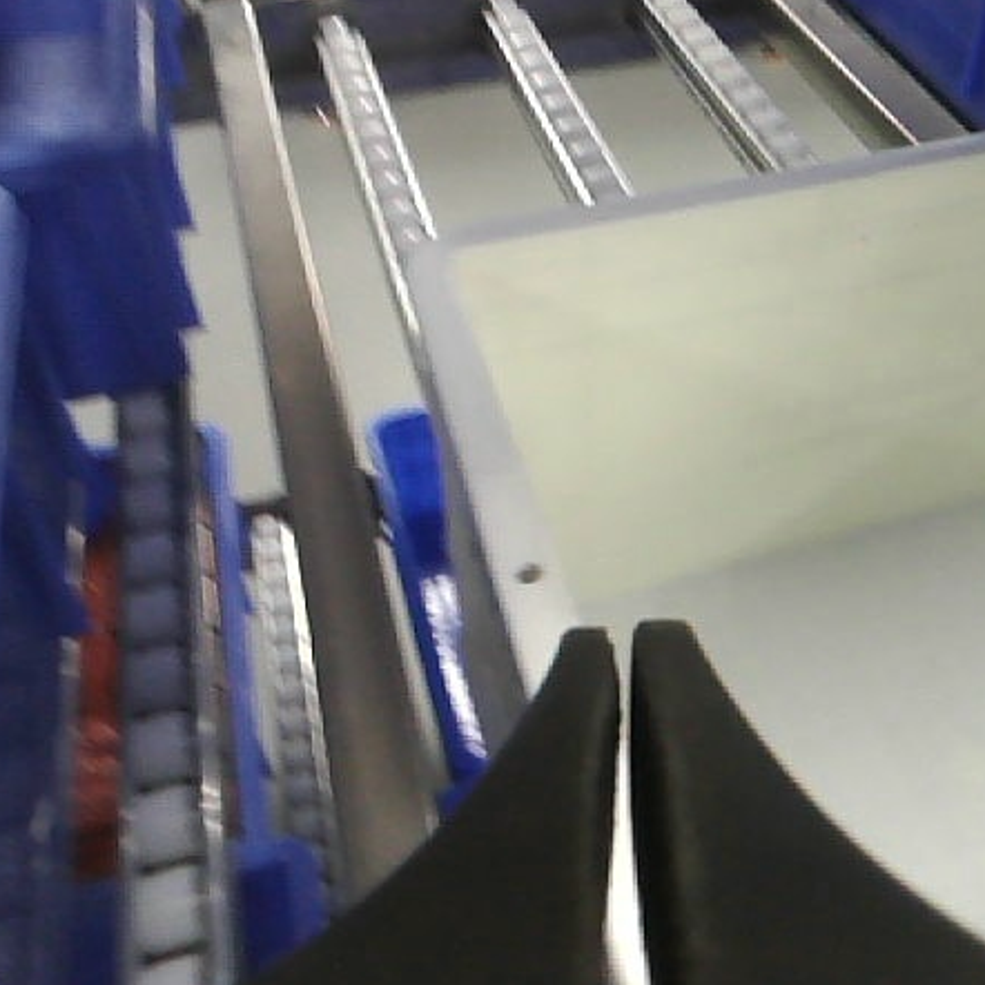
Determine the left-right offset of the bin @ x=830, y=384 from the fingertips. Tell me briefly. 93mm right to line up with the bin @ x=830, y=384.
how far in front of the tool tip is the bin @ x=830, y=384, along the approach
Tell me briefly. 335mm along the approach axis.
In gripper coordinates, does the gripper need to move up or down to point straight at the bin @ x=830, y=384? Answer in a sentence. To aim directly at the bin @ x=830, y=384, the end effector must shift, in its own frame, down.
